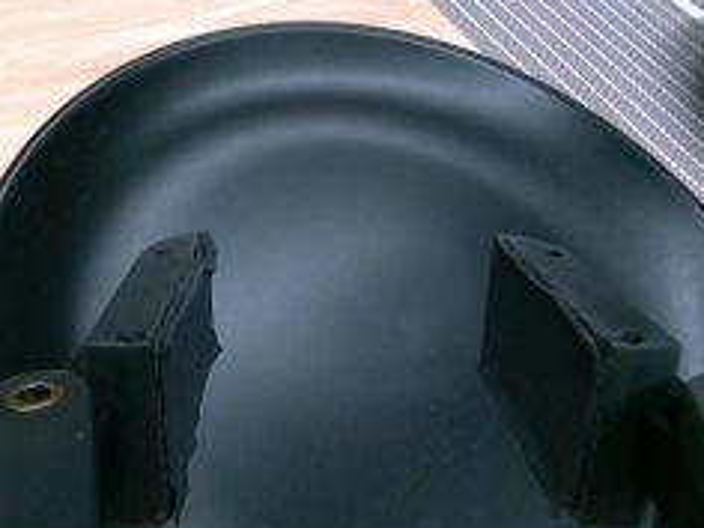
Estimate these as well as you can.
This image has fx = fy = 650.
**Question:** Say the depth of the spot at (371, 389).
**Answer:** Roughly 176 millimeters from the viewpoint.

**Question:** Pick the farther one: the spot at (362, 266) or the spot at (601, 88).
**Answer:** The spot at (601, 88), by depth.

**Question:** From where this photo was taken, how far away is the spot at (28, 76)?
**Answer:** That's 222 millimeters.

**Question:** From where the camera sits, does the spot at (642, 296) lie nearer than the spot at (398, 365)?
**Answer:** Nope.

